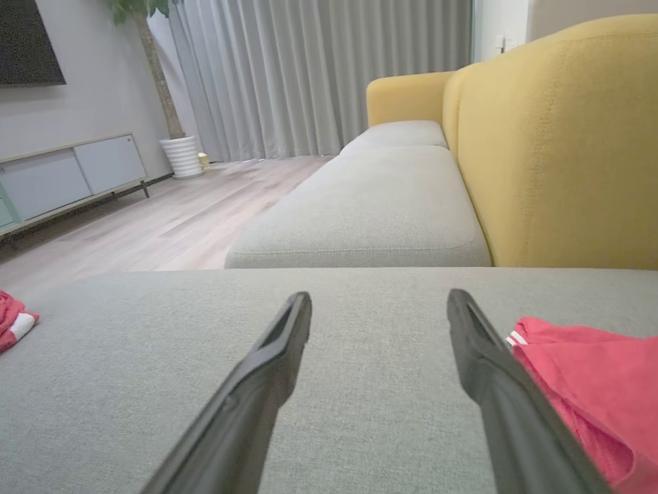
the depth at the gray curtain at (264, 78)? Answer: 3554 millimetres
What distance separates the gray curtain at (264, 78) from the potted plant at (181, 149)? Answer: 1174 millimetres
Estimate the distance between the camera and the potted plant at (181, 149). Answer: 3229 millimetres
